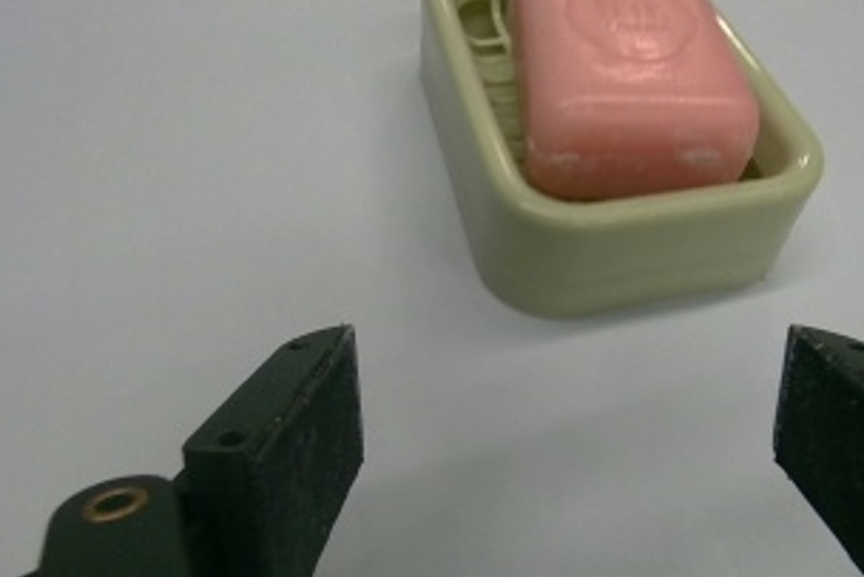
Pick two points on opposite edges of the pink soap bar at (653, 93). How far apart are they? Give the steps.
Physical size ≈ 5.2 cm
Edge pixels: (524, 93), (748, 93)
Size in pixels = 748 - 524 = 224 px
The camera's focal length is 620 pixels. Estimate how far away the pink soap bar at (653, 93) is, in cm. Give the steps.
Depth = focal length · physical size / size in pixels = 620 · 5.2 / 224 = 14.4 cm
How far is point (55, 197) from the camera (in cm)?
17.2
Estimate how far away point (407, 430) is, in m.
0.141
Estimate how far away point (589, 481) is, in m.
0.137
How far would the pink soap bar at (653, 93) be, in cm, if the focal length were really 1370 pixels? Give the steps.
Depth = focal length · physical size / size in pixels = 1370 · 5.2 / 224 = 31.8 cm
